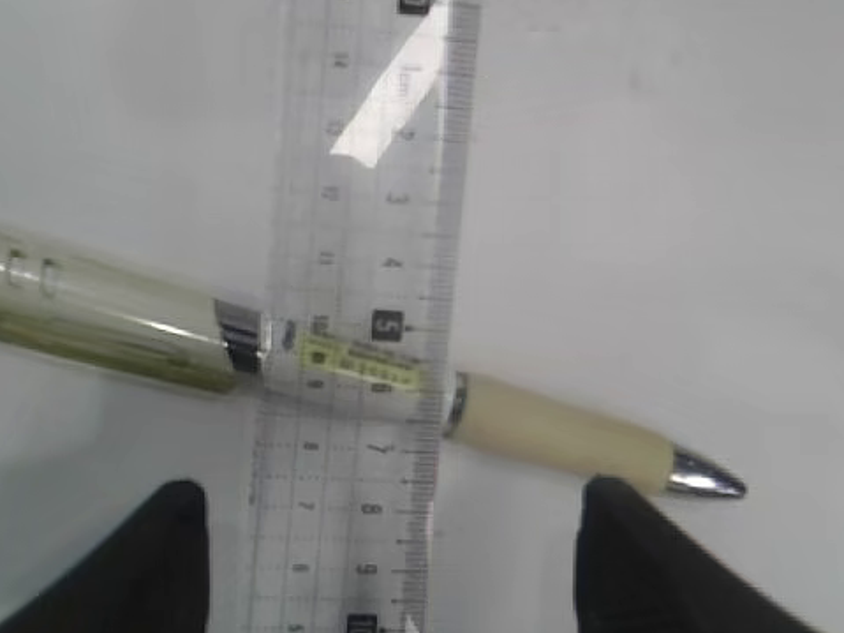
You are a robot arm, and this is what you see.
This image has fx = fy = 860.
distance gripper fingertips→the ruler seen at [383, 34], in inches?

about 3.0 in

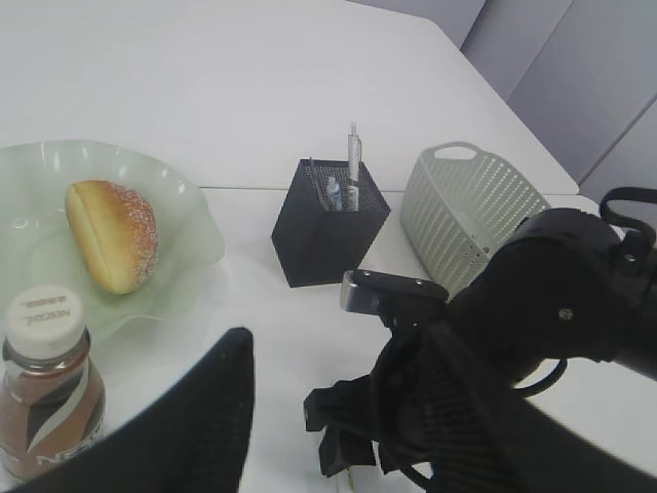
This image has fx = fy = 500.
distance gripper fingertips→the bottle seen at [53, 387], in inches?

about 7.5 in

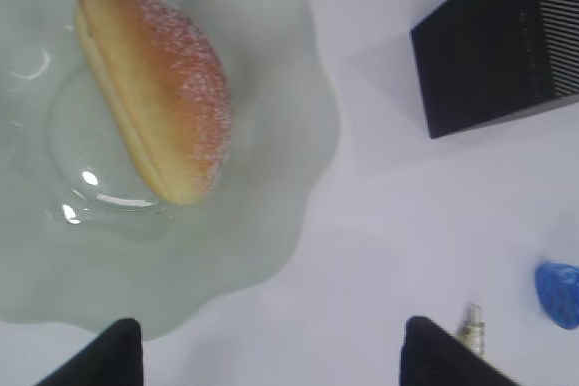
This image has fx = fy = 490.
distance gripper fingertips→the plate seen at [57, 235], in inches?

about 7.7 in

